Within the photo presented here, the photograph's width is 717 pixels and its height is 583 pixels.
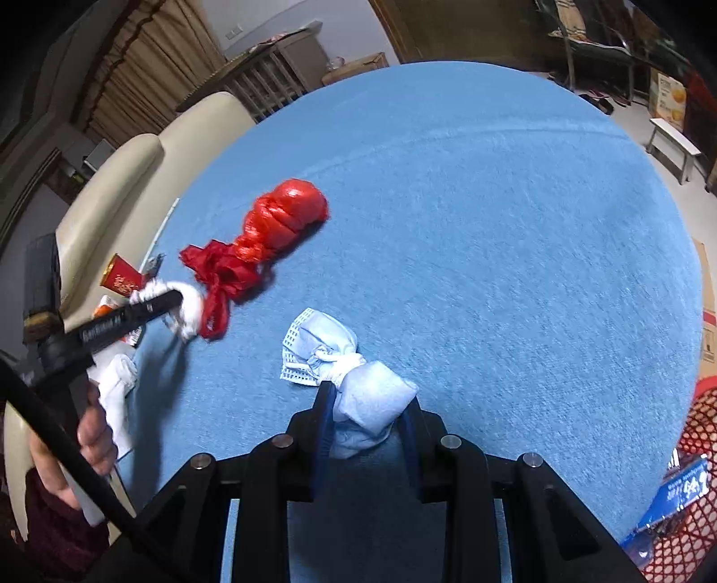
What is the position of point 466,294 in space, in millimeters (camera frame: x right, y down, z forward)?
(58, -12, 147)

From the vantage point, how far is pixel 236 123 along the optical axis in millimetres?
683

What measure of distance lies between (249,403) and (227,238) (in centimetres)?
21.0

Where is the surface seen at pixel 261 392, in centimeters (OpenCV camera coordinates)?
(-7.0, 5.2, 17.7)

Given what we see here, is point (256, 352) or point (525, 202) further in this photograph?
point (256, 352)

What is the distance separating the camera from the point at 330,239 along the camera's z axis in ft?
0.696

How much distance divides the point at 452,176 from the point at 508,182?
0.149ft

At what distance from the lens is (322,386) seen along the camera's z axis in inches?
4.47

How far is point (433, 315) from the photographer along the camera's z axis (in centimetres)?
15.0

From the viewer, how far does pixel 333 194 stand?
239mm

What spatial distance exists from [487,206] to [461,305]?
0.260 feet

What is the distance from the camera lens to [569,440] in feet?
0.303

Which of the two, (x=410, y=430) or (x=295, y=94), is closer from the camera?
(x=410, y=430)

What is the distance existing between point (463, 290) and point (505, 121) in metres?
0.207

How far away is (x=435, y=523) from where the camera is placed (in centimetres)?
10.2

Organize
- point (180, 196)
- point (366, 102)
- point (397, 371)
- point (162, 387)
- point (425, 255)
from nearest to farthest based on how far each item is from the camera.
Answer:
1. point (397, 371)
2. point (425, 255)
3. point (162, 387)
4. point (366, 102)
5. point (180, 196)

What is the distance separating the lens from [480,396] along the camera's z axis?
0.122 metres

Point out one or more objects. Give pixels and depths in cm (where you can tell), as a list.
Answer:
- knotted light-blue face mask [340,363]: 12.6 cm
- red mesh basket [690,430]
